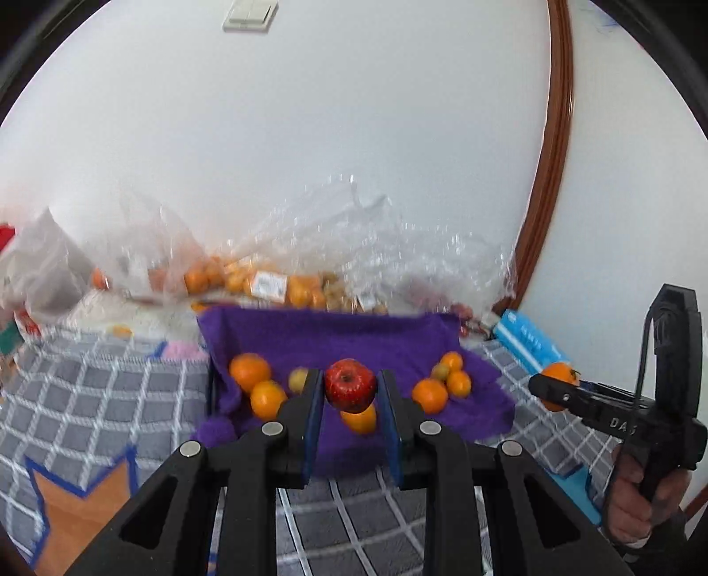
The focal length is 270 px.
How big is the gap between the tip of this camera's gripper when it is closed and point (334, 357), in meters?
0.20

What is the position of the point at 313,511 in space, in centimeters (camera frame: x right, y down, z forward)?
(-2.7, 15.0, 15.9)

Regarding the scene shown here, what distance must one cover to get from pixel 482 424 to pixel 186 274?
1.470 ft

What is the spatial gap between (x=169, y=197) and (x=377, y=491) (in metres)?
0.53

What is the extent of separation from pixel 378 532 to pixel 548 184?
2.738ft

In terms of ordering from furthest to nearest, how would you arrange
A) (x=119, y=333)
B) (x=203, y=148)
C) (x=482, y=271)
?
(x=482, y=271) → (x=203, y=148) → (x=119, y=333)

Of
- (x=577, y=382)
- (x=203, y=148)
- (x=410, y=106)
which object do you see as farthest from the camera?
(x=410, y=106)

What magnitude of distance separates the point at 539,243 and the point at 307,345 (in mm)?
680

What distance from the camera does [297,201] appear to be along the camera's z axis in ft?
1.29

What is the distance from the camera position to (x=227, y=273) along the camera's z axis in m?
0.41

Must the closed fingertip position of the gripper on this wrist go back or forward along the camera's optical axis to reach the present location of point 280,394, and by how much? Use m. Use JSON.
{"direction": "forward", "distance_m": 0.091}

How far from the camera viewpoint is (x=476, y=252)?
0.38m

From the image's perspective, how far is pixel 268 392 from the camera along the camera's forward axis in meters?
0.22

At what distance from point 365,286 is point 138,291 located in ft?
1.16

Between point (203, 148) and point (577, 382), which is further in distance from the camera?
point (203, 148)

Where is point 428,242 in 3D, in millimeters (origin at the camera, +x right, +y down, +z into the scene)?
(122, -103, 404)

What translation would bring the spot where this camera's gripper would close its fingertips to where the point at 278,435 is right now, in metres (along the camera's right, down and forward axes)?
(-0.021, 0.004, -0.057)

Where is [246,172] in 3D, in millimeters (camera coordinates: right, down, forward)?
(-180, -235, 406)

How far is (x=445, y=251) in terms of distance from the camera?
1.250ft

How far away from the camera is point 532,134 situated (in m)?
0.51

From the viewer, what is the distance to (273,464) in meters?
0.07

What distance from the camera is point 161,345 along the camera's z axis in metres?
0.26

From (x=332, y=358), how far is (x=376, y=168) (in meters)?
0.36

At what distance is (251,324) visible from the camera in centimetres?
31.4

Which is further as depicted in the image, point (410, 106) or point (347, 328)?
point (410, 106)

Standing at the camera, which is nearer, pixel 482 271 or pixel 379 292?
pixel 379 292

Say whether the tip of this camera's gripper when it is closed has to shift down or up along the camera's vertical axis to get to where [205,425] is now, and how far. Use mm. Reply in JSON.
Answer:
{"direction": "down", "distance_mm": 49}
